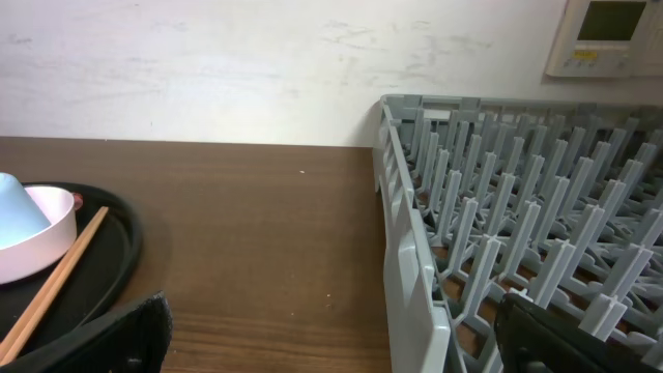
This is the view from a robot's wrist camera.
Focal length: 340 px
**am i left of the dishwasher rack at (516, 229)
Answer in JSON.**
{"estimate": true}

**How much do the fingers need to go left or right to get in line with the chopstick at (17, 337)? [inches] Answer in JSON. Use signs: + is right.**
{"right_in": -9.6}

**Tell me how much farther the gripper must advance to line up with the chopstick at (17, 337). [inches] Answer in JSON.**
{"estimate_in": 4.5}

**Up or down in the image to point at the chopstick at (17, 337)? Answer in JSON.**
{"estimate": "down"}

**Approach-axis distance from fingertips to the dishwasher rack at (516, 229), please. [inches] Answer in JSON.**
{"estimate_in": 7.4}

